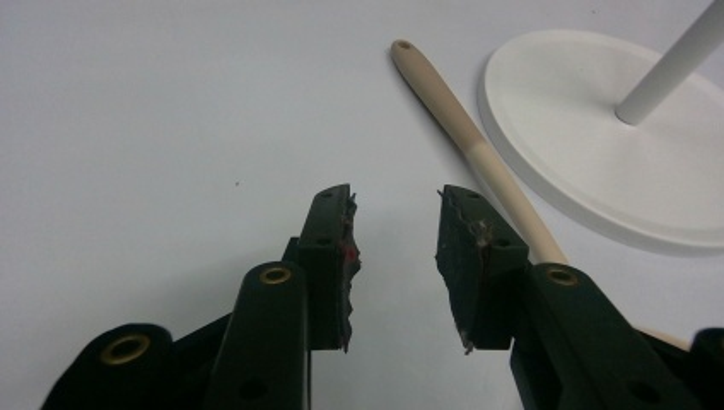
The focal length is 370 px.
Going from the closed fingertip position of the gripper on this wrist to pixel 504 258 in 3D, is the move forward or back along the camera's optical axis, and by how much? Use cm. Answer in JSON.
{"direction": "back", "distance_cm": 3.7}

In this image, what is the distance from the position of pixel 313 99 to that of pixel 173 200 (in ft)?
0.361

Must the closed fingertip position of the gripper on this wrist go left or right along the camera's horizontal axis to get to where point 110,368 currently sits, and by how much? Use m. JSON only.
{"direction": "left", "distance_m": 0.046}

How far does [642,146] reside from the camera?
0.249m

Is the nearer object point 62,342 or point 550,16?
point 62,342

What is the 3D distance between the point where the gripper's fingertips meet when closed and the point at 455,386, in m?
0.090

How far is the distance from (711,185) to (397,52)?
0.736 ft

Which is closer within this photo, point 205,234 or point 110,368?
point 110,368

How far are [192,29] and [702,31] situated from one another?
0.331 meters

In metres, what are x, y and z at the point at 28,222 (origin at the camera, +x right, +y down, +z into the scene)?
(-0.164, 0.009, 0.181)

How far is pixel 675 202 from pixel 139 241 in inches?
11.94

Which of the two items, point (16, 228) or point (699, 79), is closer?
point (16, 228)

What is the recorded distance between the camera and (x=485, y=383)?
0.532ft

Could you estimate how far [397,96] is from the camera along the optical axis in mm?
260

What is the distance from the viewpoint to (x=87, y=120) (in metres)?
0.220

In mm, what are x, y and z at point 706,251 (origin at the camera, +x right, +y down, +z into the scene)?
(195, 26, 209)

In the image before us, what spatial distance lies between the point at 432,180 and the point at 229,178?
117mm

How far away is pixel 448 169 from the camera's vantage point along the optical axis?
228 millimetres

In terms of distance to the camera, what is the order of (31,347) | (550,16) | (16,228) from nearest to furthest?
(31,347)
(16,228)
(550,16)

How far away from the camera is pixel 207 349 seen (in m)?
0.066

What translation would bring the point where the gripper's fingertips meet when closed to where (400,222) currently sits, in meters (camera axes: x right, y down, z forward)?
(0.011, 0.002, 0.090)

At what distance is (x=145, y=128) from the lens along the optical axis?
221mm

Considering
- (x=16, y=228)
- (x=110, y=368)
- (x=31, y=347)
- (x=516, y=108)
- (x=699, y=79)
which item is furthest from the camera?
(x=699, y=79)

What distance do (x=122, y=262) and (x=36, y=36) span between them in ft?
0.656

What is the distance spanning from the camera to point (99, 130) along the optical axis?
0.217 m

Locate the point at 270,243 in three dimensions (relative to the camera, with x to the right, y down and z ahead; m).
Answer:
(-0.046, 0.019, 0.188)

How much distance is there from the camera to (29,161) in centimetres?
20.0
